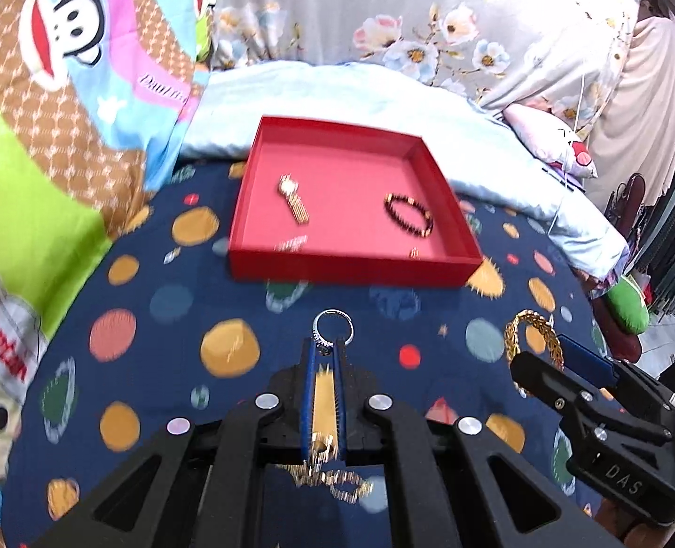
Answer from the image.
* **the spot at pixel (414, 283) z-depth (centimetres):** 27.7
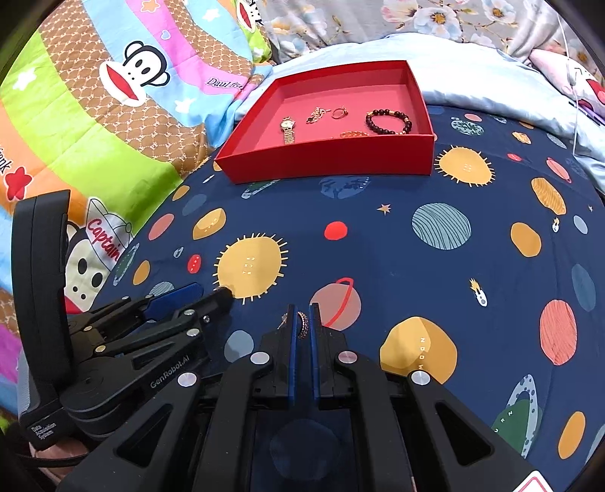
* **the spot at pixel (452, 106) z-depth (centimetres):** 27.6
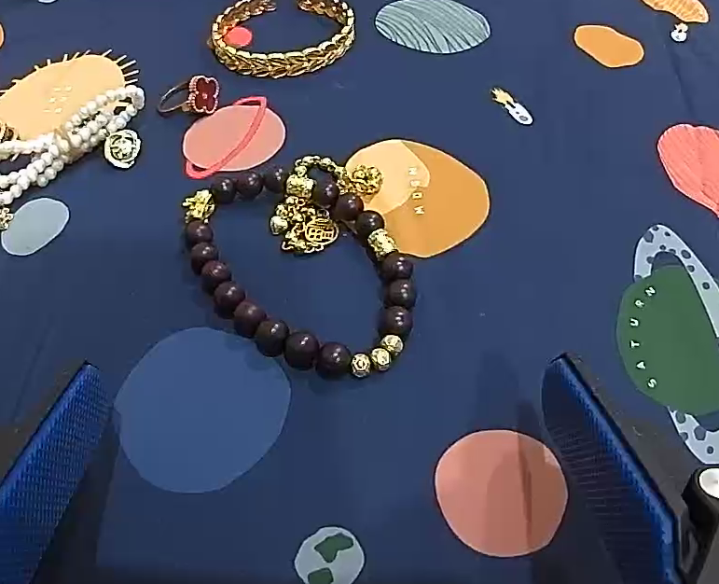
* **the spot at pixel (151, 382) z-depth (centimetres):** 13.5
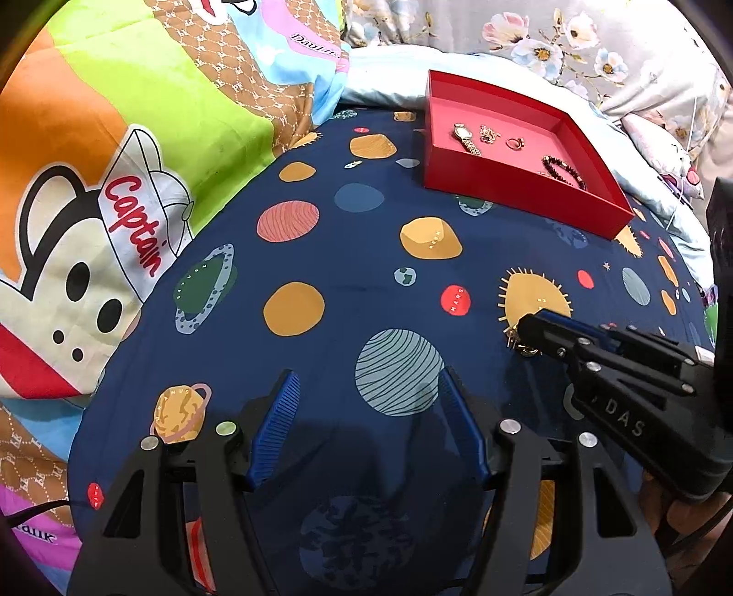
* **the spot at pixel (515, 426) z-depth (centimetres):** 7.1
